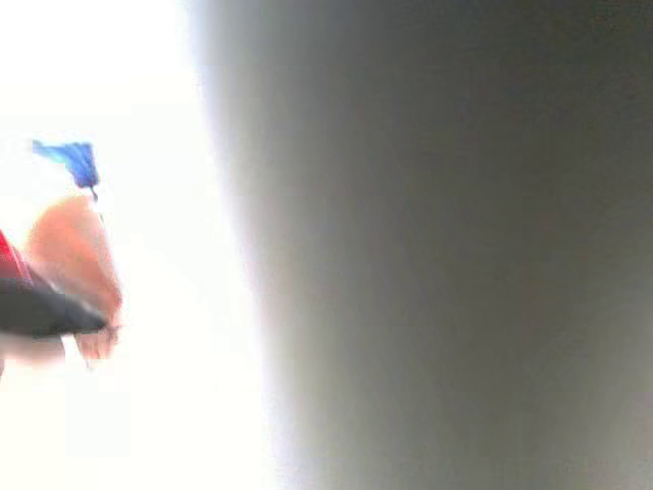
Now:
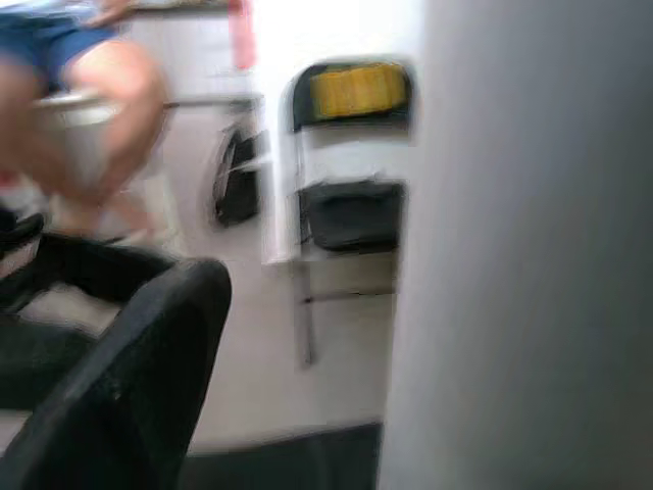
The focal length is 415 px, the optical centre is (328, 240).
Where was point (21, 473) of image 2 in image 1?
on the gripper
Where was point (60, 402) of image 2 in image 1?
on the gripper
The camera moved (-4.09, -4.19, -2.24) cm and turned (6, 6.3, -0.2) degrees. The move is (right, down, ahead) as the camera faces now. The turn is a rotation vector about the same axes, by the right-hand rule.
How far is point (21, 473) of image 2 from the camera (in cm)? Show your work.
In image 1: it moves with the camera, so can't triangulate
Depth by eye ≈ 5.1 cm
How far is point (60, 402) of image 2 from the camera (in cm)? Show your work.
In image 1: it moves with the camera, so can't triangulate
Depth by eye ≈ 5.8 cm
